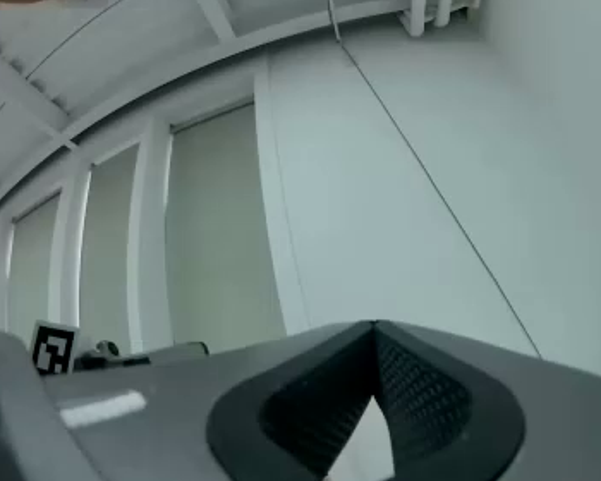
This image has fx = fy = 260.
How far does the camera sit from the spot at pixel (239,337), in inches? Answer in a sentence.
It's about 51.0 inches away.
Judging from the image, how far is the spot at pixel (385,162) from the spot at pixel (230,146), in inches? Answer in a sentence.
They're about 39.2 inches apart.
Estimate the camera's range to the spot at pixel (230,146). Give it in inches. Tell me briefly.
Looks like 62.0 inches.
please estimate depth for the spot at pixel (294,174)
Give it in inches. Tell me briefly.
Depth: 45.3 inches.
